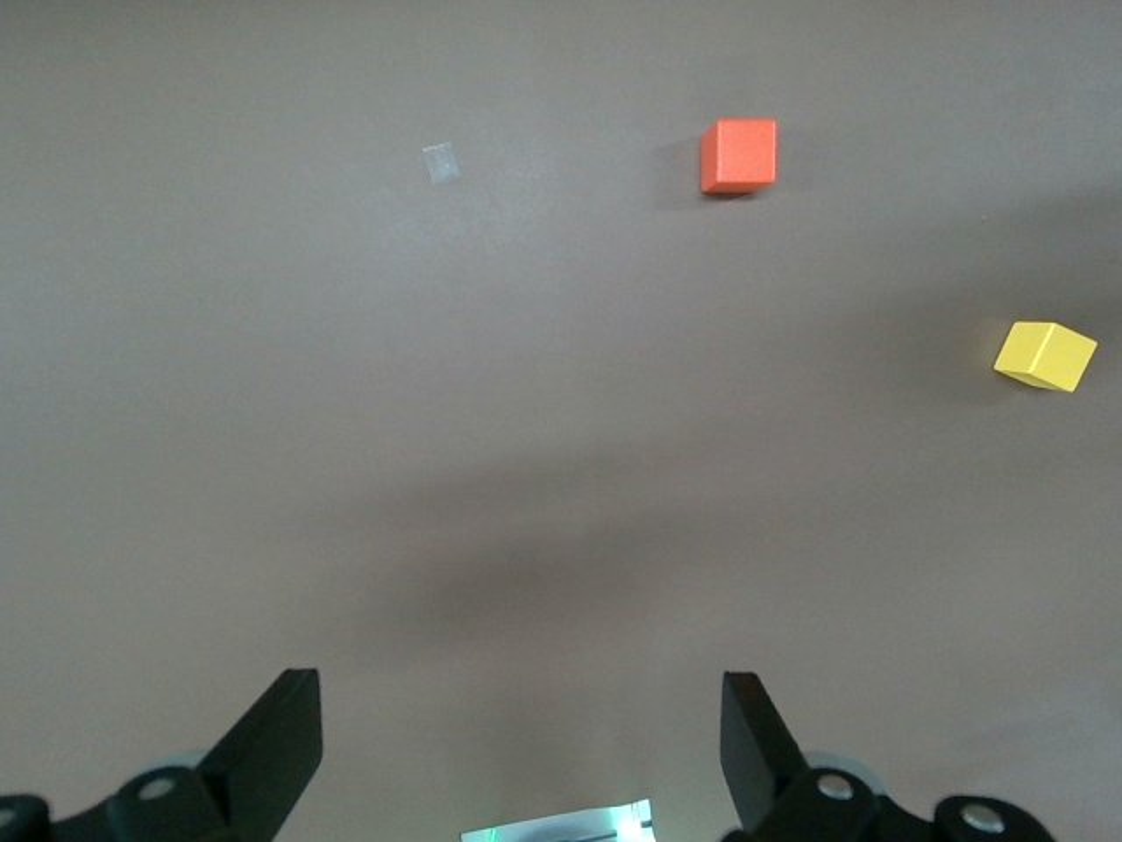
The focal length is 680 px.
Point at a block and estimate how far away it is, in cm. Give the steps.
Location: (1045, 355)
Opposite edges: (1032, 384), (1059, 325)
Span in the image = √((1059 − 1032)² + (384 − 325)²) = 65 px
Actual span ≈ 5.5 cm
Distance = focal length × actual span ÷ span in the image = 680 × 5.5 ÷ 65 = 57.5 cm
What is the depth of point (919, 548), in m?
0.68
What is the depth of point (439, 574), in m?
0.64
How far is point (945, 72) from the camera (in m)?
0.59
